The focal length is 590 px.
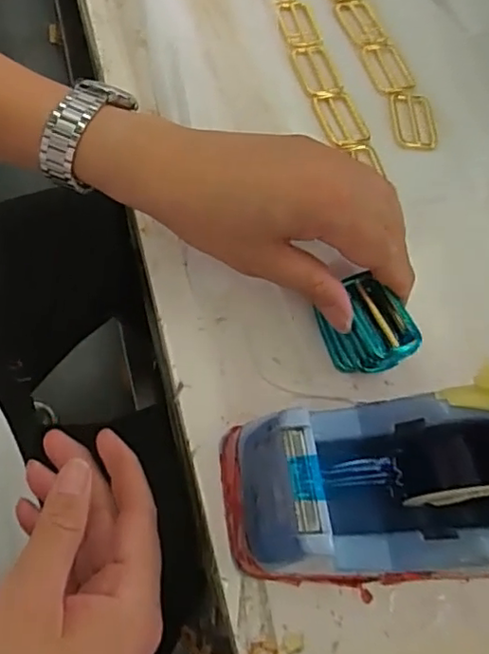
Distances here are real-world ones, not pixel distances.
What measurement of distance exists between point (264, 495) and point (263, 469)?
0.01 metres

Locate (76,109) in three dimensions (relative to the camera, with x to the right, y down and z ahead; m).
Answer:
(-0.092, -0.120, 0.303)

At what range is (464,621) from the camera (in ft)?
1.14

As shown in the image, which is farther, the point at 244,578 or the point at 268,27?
the point at 268,27

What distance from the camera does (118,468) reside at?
32.7cm

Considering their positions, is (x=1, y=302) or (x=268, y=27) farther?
(x=1, y=302)

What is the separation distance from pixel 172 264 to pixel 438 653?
9.41 inches

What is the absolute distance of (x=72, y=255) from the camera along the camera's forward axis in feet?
1.99

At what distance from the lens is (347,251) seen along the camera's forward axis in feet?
1.05

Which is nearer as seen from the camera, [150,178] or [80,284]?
[150,178]

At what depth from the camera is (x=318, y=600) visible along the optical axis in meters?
0.34

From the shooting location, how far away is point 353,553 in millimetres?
303

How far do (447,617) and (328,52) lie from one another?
38.4cm

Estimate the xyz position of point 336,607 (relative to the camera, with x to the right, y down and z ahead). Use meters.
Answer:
(0.041, 0.134, 0.340)

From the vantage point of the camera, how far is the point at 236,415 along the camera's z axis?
364 millimetres

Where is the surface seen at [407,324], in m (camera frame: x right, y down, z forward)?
(0.088, -0.006, 0.358)

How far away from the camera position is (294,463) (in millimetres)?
270

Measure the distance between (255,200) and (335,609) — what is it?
0.21 m

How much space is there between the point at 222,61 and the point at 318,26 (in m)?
0.11

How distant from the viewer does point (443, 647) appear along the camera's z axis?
13.44 inches

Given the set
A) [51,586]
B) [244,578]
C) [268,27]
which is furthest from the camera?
[268,27]

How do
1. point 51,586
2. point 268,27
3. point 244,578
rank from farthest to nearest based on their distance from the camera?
point 268,27 > point 244,578 > point 51,586

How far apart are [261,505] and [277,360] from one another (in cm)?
10.5
